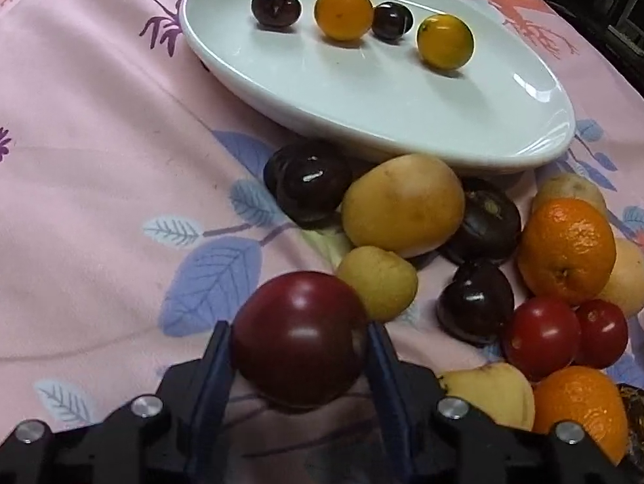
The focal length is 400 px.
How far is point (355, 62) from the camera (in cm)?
23.7
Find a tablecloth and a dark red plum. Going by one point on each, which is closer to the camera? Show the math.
Tablecloth: pixel (37, 154), depth: about 16.4 cm
Dark red plum: pixel (299, 344), depth: about 10.1 cm
Comparison: 10.1 < 16.4
Closer: dark red plum
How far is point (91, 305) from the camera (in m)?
0.127
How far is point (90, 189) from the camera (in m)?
0.157
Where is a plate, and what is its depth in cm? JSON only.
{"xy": [364, 108], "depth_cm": 20.7}
